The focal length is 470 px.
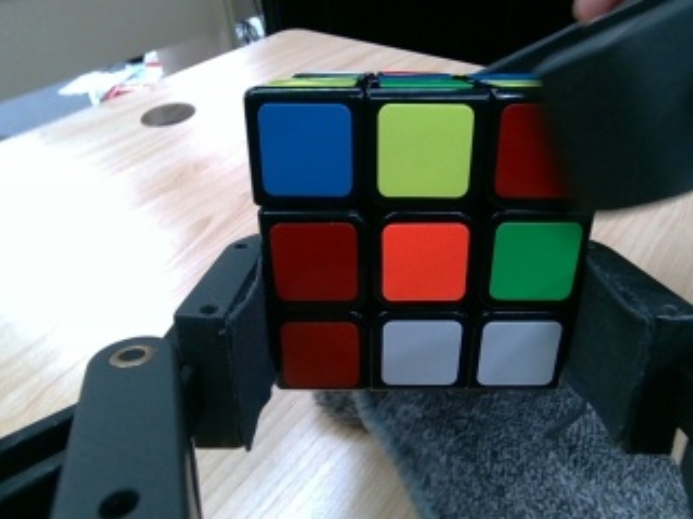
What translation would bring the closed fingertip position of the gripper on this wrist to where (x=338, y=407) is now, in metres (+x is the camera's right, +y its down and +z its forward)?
(-0.017, 0.058, 0.078)

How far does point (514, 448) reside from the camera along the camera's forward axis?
0.519 ft

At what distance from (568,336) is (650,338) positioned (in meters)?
0.023

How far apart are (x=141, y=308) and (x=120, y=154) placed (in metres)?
0.187

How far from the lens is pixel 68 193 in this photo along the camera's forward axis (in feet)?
1.133

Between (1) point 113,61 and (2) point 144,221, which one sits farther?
(1) point 113,61

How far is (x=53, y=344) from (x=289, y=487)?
5.73 inches

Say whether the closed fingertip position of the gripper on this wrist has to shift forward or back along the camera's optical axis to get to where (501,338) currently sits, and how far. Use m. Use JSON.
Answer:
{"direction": "back", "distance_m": 0.024}

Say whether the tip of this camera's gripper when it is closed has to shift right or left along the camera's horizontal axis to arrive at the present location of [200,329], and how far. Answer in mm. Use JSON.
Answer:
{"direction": "left", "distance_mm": 36}

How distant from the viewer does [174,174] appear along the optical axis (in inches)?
14.01

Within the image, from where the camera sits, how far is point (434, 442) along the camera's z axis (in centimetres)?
15.5

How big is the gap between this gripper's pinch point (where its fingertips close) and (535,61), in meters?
0.068

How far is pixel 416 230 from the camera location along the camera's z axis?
0.081 m

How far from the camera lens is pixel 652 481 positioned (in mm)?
153

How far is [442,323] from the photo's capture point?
8.7cm

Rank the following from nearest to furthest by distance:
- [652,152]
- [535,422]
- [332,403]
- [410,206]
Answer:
[652,152], [410,206], [535,422], [332,403]

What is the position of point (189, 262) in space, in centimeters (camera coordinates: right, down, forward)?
(-9.1, 0.2, 27.9)

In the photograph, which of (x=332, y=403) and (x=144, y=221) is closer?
(x=332, y=403)

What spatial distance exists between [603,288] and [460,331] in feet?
0.085

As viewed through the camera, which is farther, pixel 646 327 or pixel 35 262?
pixel 35 262

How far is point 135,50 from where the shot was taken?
1.588 m

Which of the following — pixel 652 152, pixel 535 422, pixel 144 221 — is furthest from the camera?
pixel 144 221

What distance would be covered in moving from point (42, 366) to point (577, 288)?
0.796 ft

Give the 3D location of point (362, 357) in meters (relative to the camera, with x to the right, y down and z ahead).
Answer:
(0.003, 0.019, 0.093)

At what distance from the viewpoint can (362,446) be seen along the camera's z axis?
188 millimetres

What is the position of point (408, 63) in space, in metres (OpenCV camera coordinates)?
(0.065, -0.206, 0.491)

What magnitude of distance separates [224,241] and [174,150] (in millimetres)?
135
